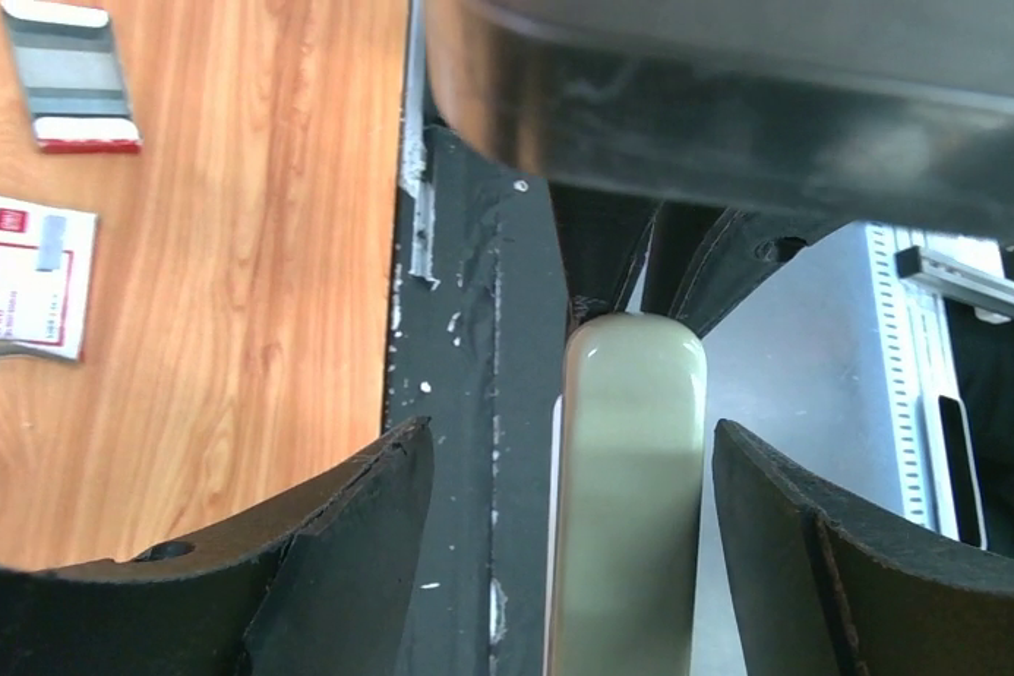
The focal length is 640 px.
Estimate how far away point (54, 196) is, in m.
0.283
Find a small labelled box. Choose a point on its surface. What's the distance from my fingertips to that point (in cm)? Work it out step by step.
Where the fingertips would meet: at (571, 431), depth ≈ 14.9 cm
Small labelled box: at (29, 264), depth ≈ 26.3 cm
Forward = object depth − fingertip depth = 26.3 − 14.9 = 11.4 cm
Right of the fingertips ≈ -22.9 cm
Down from the fingertips ≈ -5.7 cm
Total distance = √(forward² + right² + down²) = √(11.4² + (-22.9)² + (-5.7)²) = 26.2 cm
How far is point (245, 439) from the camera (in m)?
0.303
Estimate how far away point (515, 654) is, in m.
0.344
